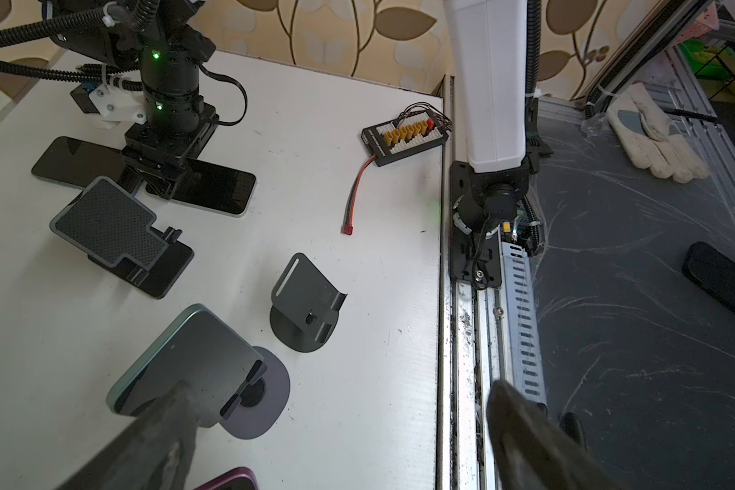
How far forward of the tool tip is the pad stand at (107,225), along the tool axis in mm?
225

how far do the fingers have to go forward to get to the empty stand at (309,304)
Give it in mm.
199

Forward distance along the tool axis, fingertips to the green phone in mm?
89

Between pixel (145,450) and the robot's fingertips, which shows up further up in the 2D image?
The robot's fingertips.

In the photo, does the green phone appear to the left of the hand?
Yes.

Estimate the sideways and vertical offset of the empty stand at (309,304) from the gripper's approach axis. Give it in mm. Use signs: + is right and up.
(-37, -142)

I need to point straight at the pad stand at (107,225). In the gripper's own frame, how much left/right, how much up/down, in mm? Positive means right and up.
(-245, -67)

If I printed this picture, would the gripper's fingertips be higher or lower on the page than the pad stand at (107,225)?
Lower.

